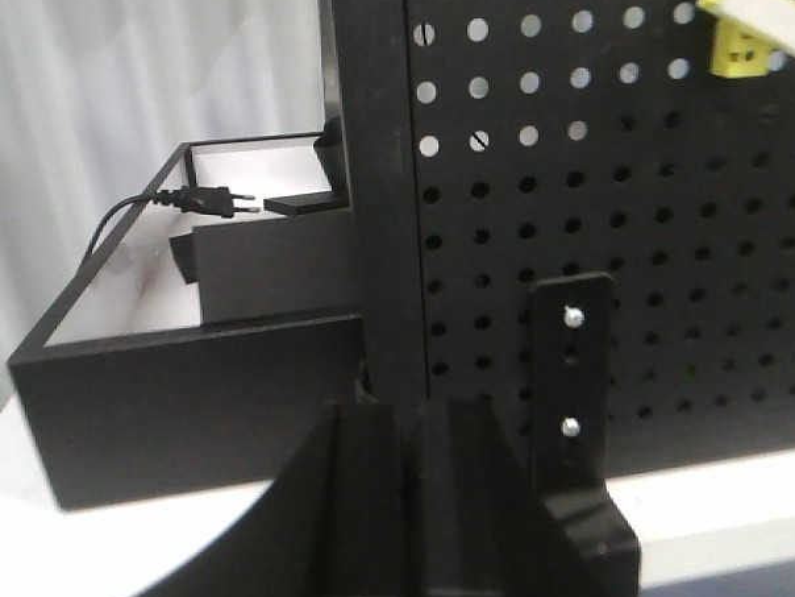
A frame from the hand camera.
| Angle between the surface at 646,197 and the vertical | 1° |
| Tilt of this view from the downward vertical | 62° |
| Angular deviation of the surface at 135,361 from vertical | 3° |
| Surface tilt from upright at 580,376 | 3° |
